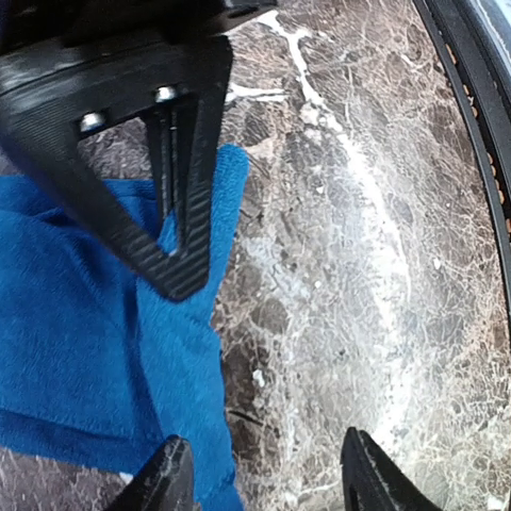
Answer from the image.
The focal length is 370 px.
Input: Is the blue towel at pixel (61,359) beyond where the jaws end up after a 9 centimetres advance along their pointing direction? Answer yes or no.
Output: No
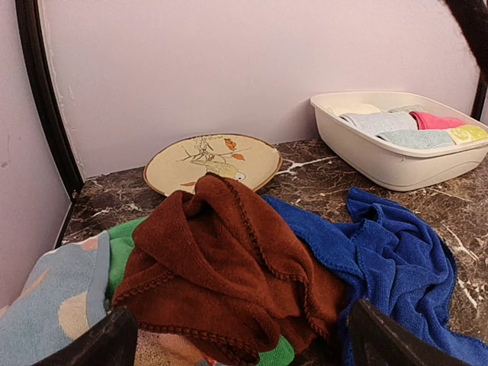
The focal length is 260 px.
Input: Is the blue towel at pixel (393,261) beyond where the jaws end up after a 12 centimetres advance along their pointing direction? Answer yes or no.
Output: No
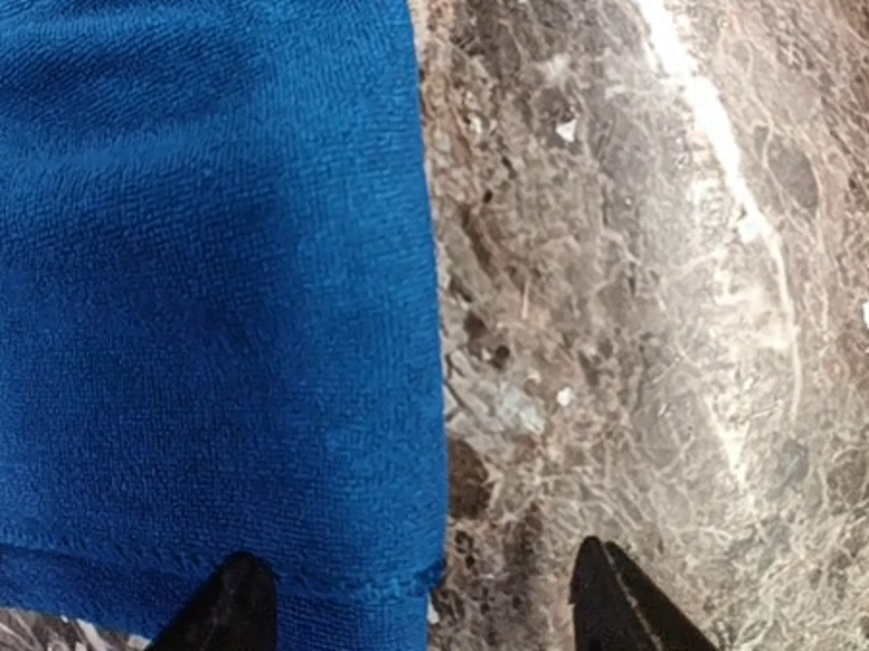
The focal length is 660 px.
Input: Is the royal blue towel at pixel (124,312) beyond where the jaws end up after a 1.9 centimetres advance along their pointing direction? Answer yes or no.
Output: Yes
